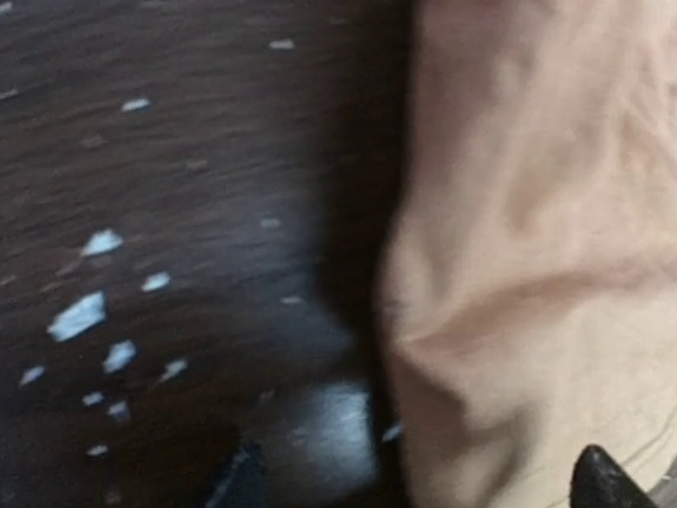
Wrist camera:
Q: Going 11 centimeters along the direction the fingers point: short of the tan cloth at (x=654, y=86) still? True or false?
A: false
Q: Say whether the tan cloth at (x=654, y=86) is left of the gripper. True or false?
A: false
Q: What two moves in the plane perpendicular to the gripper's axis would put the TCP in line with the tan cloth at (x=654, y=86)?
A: right by 6.4 centimeters and up by 5.3 centimeters
